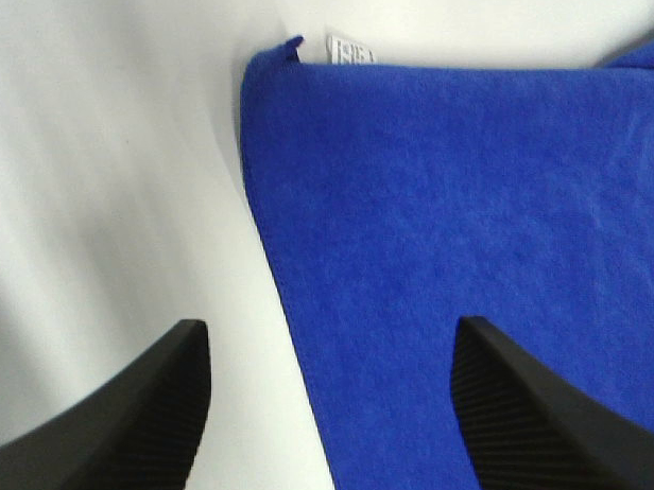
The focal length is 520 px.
Operator: Tell me by how much pixel 621,181 is farther from the camera than pixel 128,6.
Robot: 0.093 m
Operator: Estimate, in the real 3D scene, the distance from pixel 128,6 to pixel 45,480.
Robot: 0.216 m
Operator: Is pixel 607,161 nearer the camera than pixel 116,457, or is it the reverse?
Robot: pixel 116,457
Operator: Say how far pixel 621,181 is from pixel 579,147.
Robot: 0.039 m
Operator: How much distance separates the camera from pixel 579,147?
Robot: 0.306 m
Operator: Depth estimate for pixel 45,480, please.
Robot: 0.062 m
